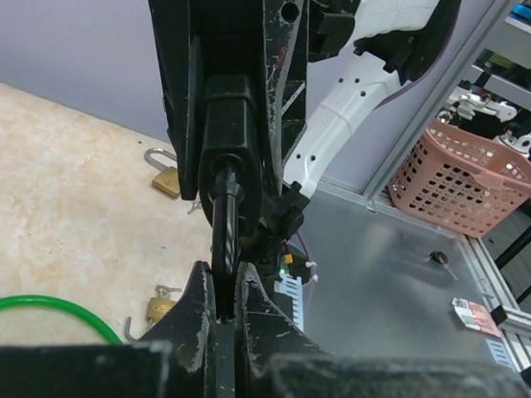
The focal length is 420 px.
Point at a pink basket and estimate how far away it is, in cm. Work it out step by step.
Position in the image: (477, 171)
Opposite edges: (404, 160), (523, 204)
Apparent size = √((523 − 404)² + (204 − 160)²) = 127 px
Actual size ≈ 25.5 cm
Depth = focal length × actual size / apparent size = 420 × 25.5 / 127 = 84.3 cm
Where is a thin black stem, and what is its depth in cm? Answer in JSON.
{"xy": [225, 219], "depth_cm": 14.2}
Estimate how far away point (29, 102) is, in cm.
77.6
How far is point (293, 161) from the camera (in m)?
0.549
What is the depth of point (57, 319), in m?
0.474
